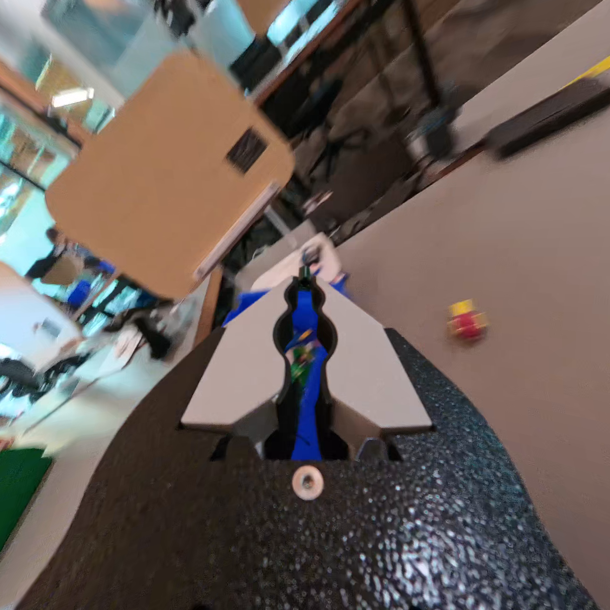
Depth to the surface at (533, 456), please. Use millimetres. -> Approximately 203mm
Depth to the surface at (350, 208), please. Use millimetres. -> Approximately 573mm
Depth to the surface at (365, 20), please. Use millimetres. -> Approximately 1181mm
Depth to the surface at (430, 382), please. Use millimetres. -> Approximately 75mm
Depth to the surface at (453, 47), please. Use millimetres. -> Approximately 2257mm
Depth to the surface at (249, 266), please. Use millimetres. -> Approximately 724mm
